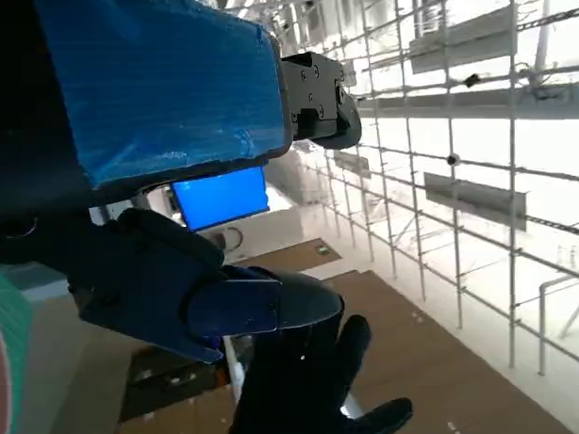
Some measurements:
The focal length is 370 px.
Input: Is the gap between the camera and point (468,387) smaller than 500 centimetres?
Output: Yes.
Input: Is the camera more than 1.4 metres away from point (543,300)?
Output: Yes.
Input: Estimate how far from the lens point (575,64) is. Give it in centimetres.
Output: 183.1
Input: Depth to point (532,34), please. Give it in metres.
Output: 1.989
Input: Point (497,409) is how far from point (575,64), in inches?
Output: 74.5
